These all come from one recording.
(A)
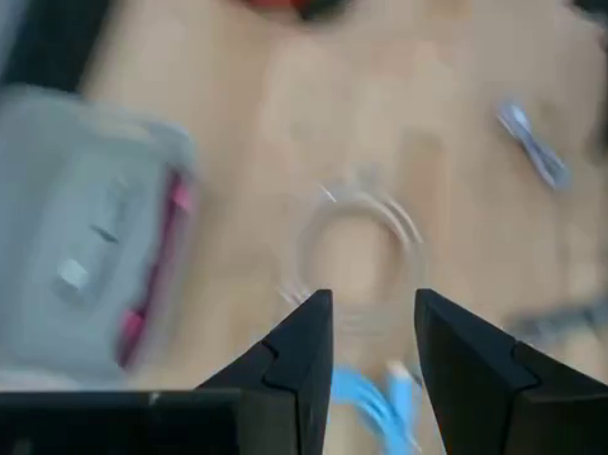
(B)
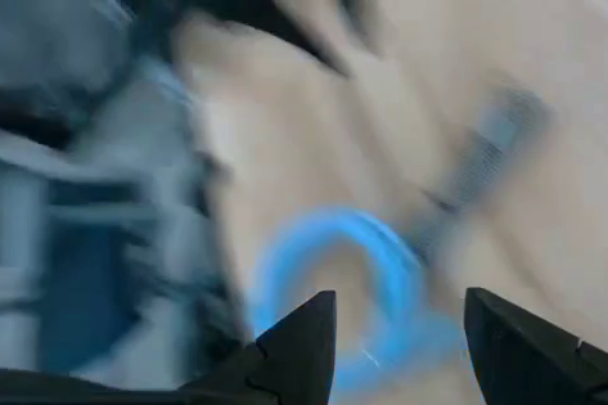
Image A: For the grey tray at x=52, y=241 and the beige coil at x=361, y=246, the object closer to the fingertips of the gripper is the beige coil.
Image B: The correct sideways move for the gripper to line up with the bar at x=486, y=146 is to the right.
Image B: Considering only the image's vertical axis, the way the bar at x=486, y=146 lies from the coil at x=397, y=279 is up.
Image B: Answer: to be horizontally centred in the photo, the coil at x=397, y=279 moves left.
